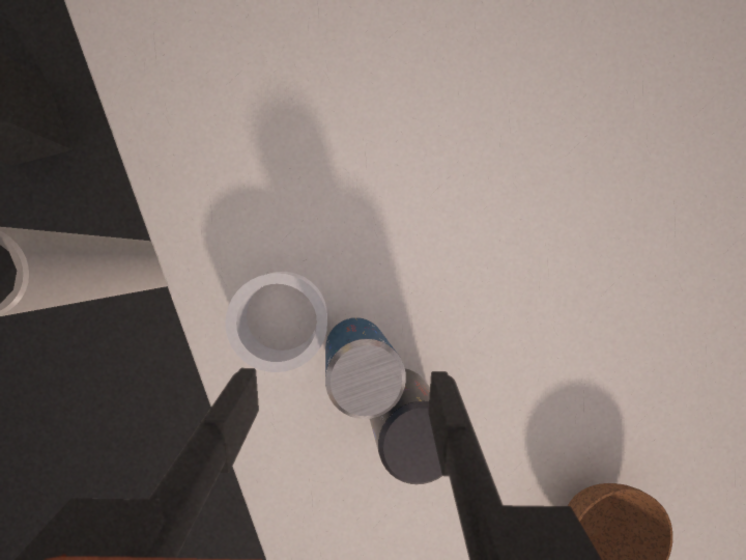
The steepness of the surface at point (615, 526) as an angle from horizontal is 44 deg.
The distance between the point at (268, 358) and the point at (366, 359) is 12.3 cm.
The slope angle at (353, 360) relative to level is 0 deg.
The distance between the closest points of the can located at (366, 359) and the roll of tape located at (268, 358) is 0.6 cm.
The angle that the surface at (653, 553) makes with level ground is 73 deg.
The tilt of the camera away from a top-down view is 8 deg.
